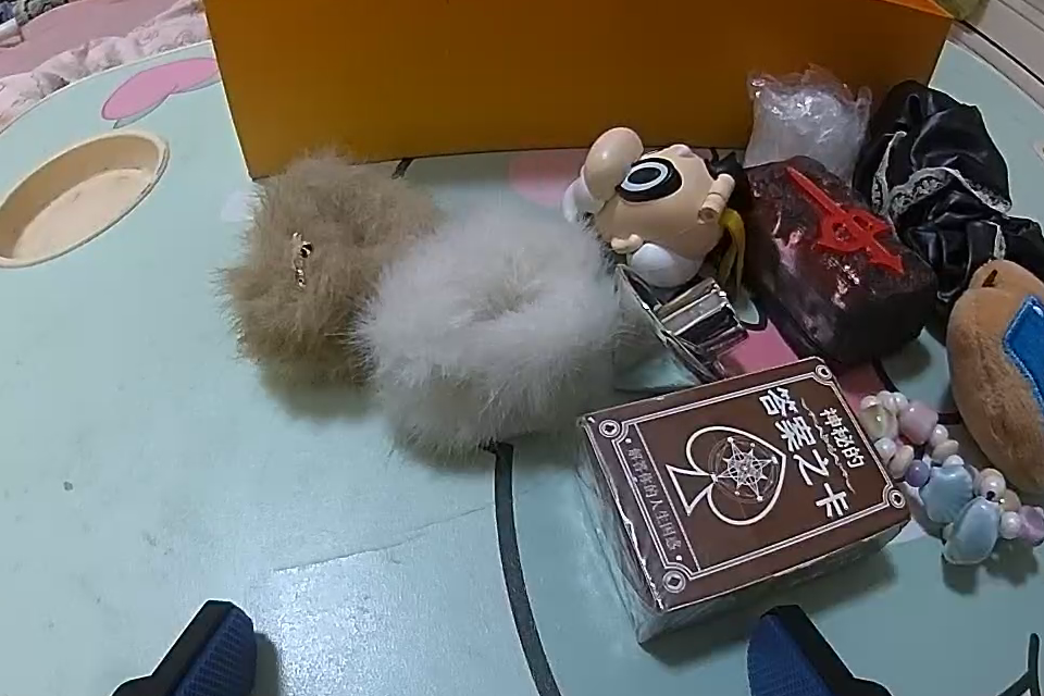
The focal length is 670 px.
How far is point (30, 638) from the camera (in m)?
0.112
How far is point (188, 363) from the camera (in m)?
0.153
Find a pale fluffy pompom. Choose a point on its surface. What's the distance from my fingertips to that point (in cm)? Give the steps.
Where the fingertips would meet: pixel (495, 606), depth ≈ 13.1 cm
Pale fluffy pompom: pixel (487, 337), depth ≈ 12.3 cm
Forward = object depth - fingertip depth = 12.3 - 13.1 = -0.8 cm
Right of the fingertips ≈ -0.1 cm
Down from the fingertips ≈ -5.2 cm
Distance = √(forward² + right² + down²) = √((-0.8)² + (-0.1)² + (-5.2)²) = 5.3 cm
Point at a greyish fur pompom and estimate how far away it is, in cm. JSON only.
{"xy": [324, 234], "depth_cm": 13.4}
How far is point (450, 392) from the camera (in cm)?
12.4
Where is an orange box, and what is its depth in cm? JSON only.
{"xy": [450, 19], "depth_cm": 15.6}
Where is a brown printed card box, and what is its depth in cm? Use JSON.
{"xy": [753, 480], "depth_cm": 11.1}
